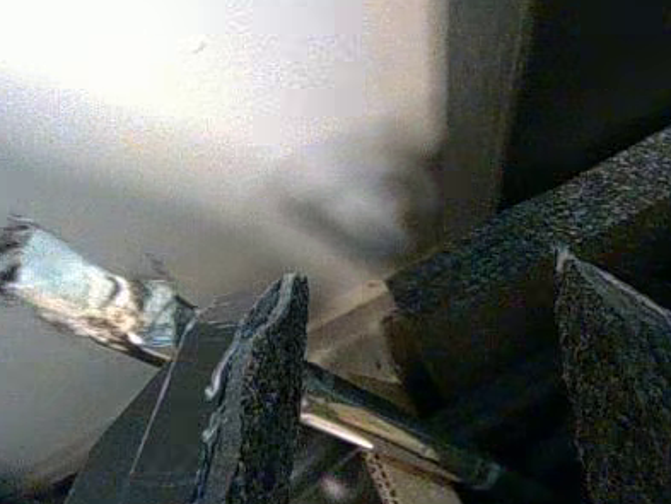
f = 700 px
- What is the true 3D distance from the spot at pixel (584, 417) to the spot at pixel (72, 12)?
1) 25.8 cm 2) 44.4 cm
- 1)
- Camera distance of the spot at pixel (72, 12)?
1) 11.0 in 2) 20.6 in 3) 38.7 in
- 1)
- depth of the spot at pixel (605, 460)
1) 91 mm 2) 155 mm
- 1)
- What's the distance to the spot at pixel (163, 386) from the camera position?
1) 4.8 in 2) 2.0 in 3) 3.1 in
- 3)
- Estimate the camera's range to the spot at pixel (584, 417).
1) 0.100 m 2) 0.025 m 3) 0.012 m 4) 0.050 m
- 1)
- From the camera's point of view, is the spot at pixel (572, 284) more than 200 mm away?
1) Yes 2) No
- 2)
